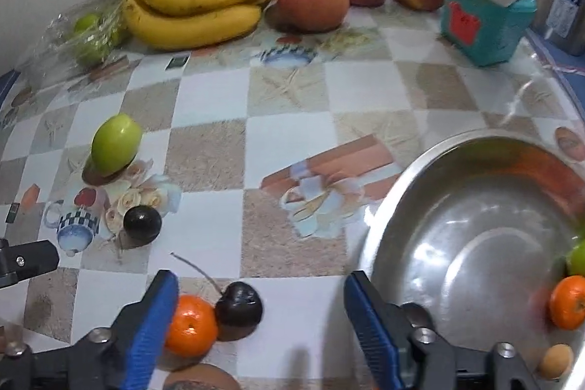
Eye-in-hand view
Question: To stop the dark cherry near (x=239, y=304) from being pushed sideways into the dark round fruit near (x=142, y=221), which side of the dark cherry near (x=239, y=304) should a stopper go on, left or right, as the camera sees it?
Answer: left

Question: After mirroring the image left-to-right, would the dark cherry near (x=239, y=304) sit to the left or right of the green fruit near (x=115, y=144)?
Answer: left

